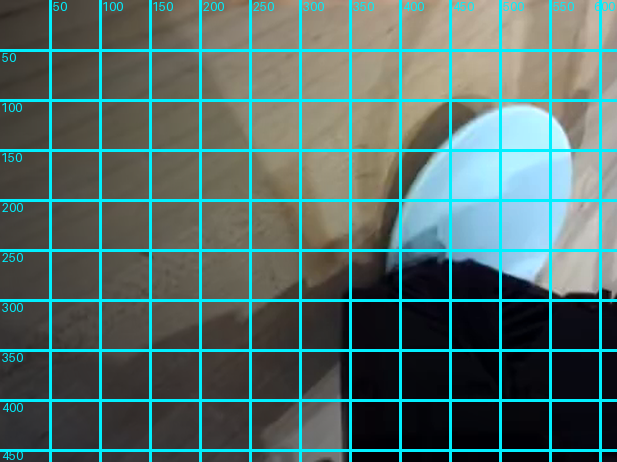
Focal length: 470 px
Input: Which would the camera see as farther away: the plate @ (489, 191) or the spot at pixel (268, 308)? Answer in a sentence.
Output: It would be the plate @ (489, 191).
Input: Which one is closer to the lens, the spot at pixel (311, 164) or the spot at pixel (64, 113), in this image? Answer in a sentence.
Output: The spot at pixel (64, 113) is closer.
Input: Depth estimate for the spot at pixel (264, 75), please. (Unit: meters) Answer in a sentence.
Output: It's 0.129 m away.
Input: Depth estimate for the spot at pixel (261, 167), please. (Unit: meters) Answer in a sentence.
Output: I'd estimate 0.136 m.
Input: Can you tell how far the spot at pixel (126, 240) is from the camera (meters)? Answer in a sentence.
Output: The camera is 0.114 m from the spot at pixel (126, 240).
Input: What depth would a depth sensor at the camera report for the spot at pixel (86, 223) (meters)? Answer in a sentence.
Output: That's 0.107 m.
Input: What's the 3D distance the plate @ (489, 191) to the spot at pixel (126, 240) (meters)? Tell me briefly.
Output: Approximately 0.144 m.
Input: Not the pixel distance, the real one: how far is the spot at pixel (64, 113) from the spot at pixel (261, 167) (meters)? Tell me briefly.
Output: approx 0.053 m
